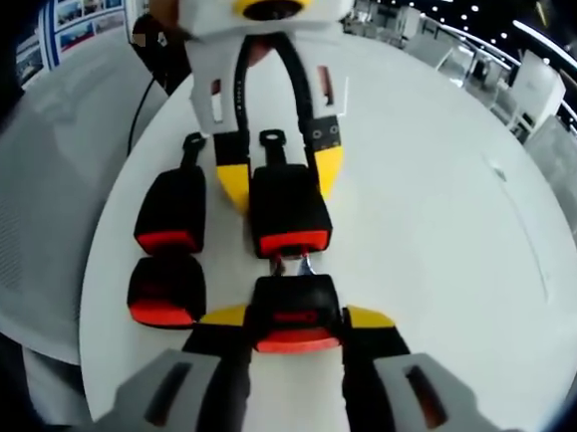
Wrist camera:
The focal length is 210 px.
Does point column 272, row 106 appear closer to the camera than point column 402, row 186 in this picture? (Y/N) N
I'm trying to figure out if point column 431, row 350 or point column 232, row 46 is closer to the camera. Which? It's point column 232, row 46.
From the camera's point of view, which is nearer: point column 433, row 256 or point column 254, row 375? Point column 254, row 375 is closer to the camera.
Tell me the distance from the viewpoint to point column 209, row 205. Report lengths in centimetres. I'd estimate 17.3cm.
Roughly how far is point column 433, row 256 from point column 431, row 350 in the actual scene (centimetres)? About 8.4cm apart.
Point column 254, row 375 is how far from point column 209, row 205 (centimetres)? Approximately 13.8cm.
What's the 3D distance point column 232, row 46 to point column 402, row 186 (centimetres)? Around 19.7cm.
